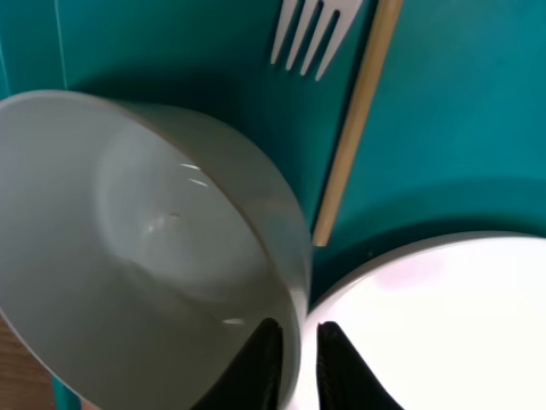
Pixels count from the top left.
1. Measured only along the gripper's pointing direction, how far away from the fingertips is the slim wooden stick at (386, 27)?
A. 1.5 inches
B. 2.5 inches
B. 2.5 inches
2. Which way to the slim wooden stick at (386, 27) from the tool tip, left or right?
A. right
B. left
A. right
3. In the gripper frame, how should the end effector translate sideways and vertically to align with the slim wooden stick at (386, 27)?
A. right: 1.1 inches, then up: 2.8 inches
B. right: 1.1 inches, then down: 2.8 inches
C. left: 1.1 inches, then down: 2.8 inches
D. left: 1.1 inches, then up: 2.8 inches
A. right: 1.1 inches, then up: 2.8 inches
